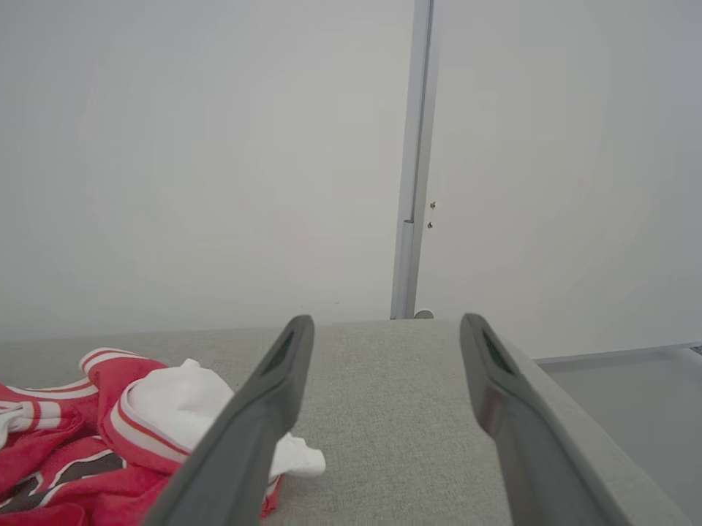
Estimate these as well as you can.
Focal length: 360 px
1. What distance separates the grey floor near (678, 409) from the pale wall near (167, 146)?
1.345 meters
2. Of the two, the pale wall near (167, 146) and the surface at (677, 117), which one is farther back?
the surface at (677, 117)
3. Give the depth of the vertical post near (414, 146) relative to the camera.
0.584 meters
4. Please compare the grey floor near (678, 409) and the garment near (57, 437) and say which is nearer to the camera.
the garment
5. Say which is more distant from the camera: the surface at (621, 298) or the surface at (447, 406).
the surface at (621, 298)
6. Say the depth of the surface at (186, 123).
0.499 meters
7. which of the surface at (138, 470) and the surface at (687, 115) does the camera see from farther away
the surface at (687, 115)
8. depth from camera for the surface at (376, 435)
0.296 meters
